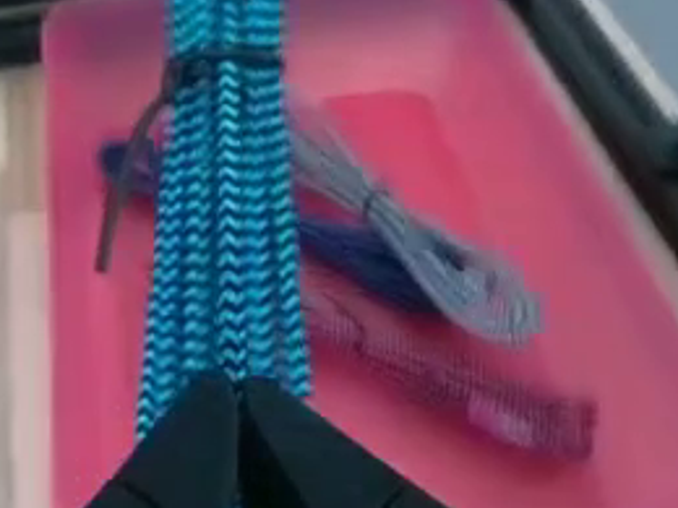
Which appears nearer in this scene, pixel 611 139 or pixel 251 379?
pixel 251 379

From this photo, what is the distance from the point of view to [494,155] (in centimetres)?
37.4

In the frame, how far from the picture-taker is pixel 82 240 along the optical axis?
1.110ft

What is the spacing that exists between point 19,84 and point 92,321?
0.157m

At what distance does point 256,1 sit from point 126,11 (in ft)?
0.874

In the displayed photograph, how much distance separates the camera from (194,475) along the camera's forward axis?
0.075m

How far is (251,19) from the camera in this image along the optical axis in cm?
12.6

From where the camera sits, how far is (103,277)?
33.5cm

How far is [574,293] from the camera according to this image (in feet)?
1.044

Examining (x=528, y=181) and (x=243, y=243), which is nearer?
(x=243, y=243)

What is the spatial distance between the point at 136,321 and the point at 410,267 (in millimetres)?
105

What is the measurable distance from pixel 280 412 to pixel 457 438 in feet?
0.731

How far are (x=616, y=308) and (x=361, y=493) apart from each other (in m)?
0.237

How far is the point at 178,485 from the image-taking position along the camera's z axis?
7.2cm

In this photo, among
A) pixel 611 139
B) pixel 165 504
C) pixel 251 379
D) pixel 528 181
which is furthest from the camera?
pixel 611 139

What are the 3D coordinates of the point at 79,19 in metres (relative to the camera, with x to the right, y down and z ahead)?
(-0.111, -0.102, 0.354)

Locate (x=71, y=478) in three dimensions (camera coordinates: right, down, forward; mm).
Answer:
(-92, 78, 281)

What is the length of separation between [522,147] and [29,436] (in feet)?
0.717

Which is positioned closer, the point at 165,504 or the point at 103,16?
the point at 165,504

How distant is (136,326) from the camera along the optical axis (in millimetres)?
323

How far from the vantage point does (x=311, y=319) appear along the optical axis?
31.4cm

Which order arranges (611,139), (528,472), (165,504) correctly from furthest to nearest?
(611,139) → (528,472) → (165,504)

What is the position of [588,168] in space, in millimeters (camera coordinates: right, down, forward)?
(81, -29, 310)
